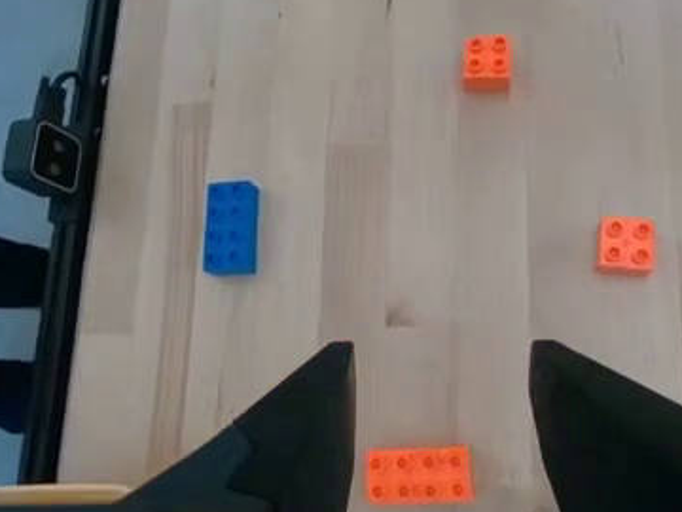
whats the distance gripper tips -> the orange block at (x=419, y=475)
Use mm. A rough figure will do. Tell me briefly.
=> About 284 millimetres from the orange block at (x=419, y=475).
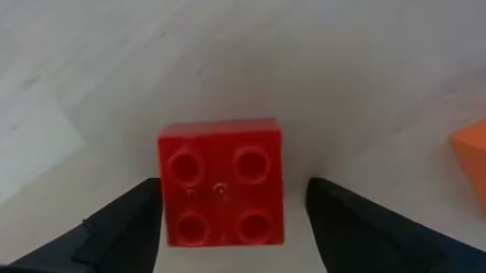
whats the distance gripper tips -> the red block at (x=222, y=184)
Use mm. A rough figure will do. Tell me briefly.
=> About 21 millimetres from the red block at (x=222, y=184).
